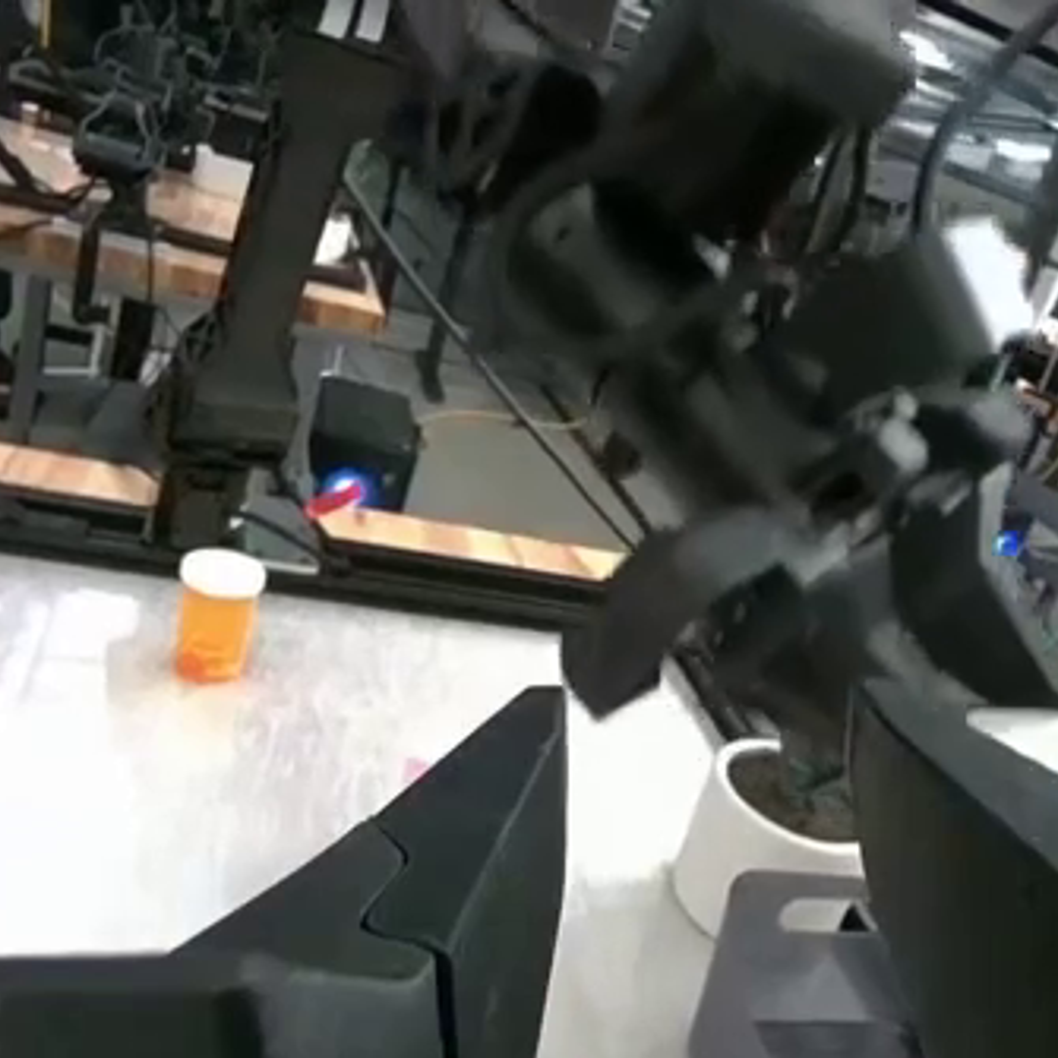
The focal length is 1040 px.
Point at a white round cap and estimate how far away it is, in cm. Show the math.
Pixel: (219, 570)
Edge pixels: (181, 574), (263, 574)
Size in pixels = 263 - 181 = 82 px
Actual size ≈ 4.4 cm
Distance = focal length · actual size / size in pixels = 1040 · 4.4 / 82 = 55.8 cm
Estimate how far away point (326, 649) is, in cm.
66.1
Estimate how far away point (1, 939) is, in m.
0.395
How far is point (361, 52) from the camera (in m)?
0.511
